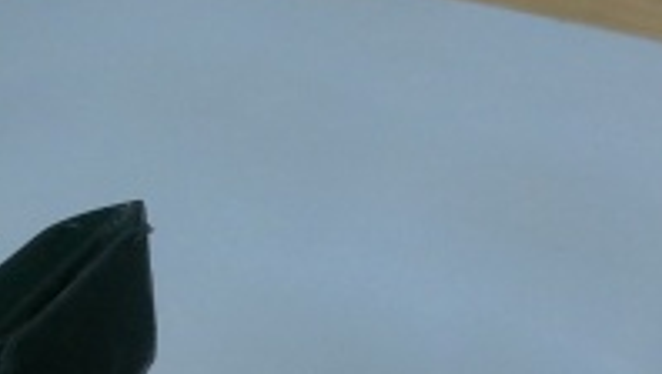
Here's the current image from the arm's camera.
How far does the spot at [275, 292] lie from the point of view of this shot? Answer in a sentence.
The camera sees the spot at [275, 292] at a depth of 0.293m.
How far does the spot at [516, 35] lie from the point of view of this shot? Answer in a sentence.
The camera sees the spot at [516, 35] at a depth of 0.394m.
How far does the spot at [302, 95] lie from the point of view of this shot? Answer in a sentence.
The camera sees the spot at [302, 95] at a depth of 0.390m.
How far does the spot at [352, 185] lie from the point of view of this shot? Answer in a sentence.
The camera sees the spot at [352, 185] at a depth of 0.331m.
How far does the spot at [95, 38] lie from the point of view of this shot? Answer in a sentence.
The camera sees the spot at [95, 38] at a depth of 0.474m.
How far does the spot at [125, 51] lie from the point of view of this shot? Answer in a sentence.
The camera sees the spot at [125, 51] at a depth of 0.456m.
